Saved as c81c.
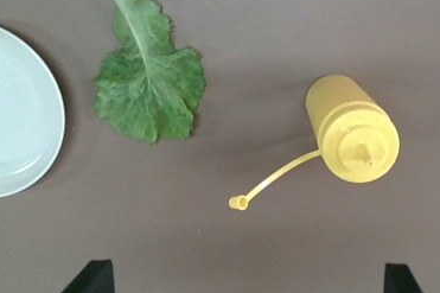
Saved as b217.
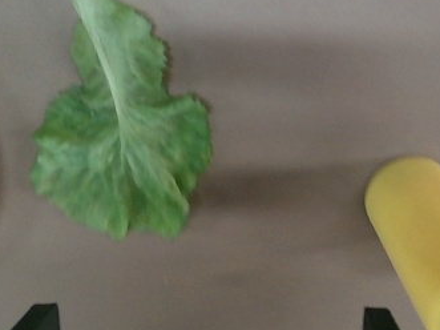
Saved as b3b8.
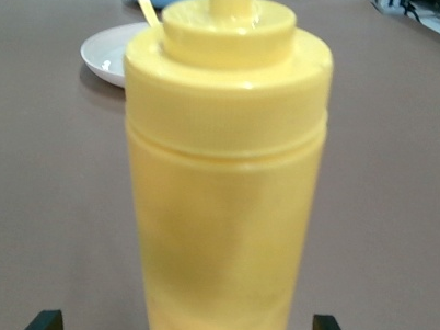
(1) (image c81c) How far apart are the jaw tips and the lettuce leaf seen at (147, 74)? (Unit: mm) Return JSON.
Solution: {"answer_mm": 362}
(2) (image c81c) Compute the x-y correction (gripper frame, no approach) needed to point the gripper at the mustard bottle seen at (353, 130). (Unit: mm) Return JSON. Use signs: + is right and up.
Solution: {"right_mm": 66, "up_mm": 21}
